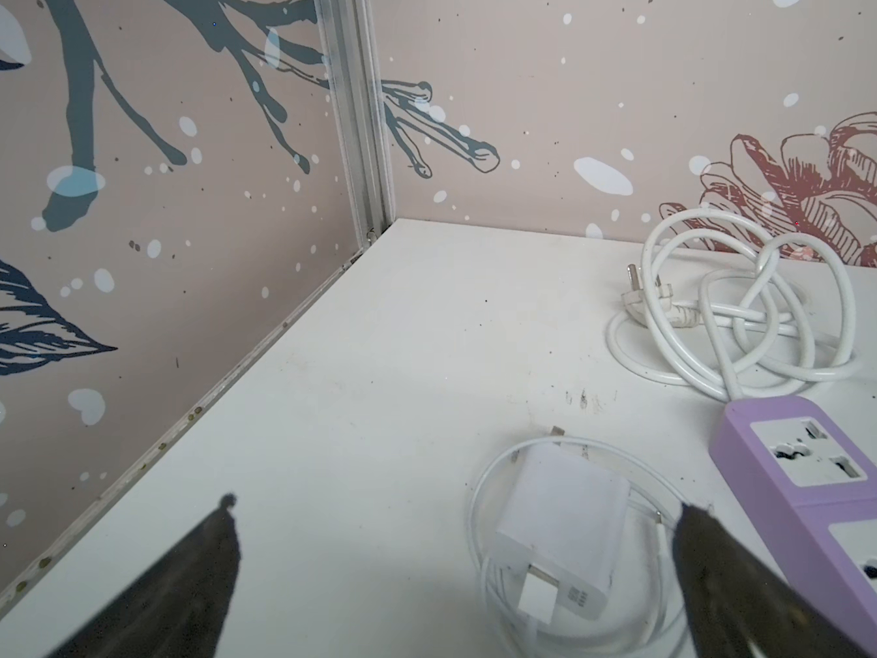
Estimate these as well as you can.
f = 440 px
1. If the gripper drifted off the white charger plug at <564, 514> and ended up over the lilac power strip at <860, 552>, which way did it drift, left or right?
(A) left
(B) right
B
2. After turning the image a quarter turn counterclockwise, would the white charger plug at <564, 514> sit above or below the lilac power strip at <860, 552>?
(A) above
(B) below
B
